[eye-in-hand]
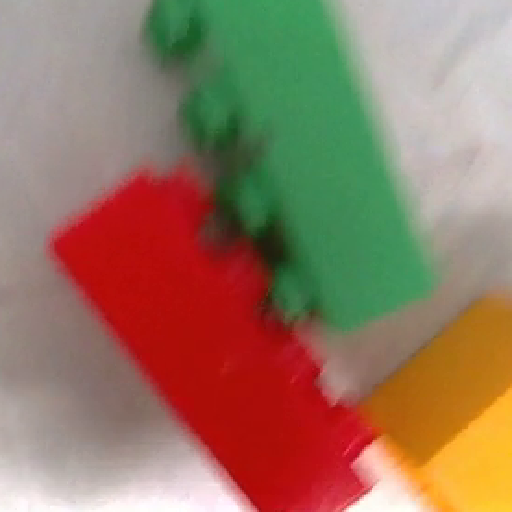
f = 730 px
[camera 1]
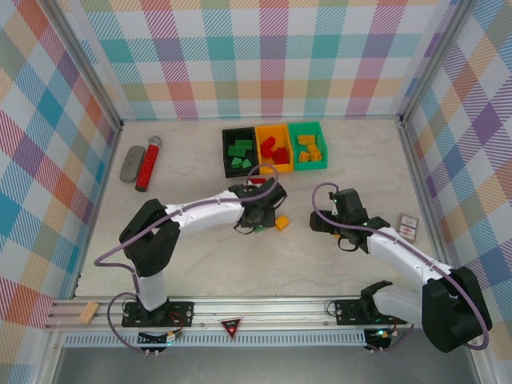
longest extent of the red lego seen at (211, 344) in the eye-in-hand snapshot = 0.062 metres
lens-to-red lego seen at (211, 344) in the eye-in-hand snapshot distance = 0.110 metres
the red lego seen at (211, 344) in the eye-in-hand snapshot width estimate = 0.022 metres
